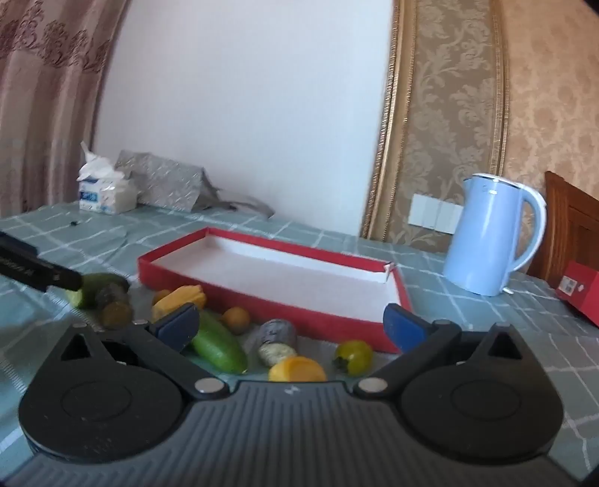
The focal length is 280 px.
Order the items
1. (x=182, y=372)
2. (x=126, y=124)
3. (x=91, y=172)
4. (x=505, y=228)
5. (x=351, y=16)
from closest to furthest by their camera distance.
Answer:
(x=182, y=372), (x=505, y=228), (x=91, y=172), (x=351, y=16), (x=126, y=124)

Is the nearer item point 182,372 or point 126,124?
point 182,372

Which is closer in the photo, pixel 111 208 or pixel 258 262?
pixel 258 262

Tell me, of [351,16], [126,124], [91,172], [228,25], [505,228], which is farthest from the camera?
[126,124]

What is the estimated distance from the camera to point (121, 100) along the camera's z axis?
97.7cm

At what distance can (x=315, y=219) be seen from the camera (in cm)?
90.8

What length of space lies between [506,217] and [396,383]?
53.8 cm

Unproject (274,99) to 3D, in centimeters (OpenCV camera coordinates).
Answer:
(-5.2, -45.9, 85.4)

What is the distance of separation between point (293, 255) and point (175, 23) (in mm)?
1143

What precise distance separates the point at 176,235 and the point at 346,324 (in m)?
0.376

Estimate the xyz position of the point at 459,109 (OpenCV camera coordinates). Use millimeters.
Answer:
(502, -377, 654)

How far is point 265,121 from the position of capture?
87.5 cm

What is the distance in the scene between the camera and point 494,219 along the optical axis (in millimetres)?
434

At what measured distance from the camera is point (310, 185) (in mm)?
889

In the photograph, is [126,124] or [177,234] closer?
[177,234]

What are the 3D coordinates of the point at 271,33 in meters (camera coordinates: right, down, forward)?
(-0.068, -0.722, 0.801)

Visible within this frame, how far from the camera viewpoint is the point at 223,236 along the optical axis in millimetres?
466

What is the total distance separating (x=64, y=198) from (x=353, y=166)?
1217mm

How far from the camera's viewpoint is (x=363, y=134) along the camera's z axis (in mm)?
820

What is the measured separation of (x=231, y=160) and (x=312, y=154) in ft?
0.921

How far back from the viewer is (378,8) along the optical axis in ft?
2.294

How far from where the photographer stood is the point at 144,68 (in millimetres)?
925

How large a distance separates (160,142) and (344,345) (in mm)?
1047
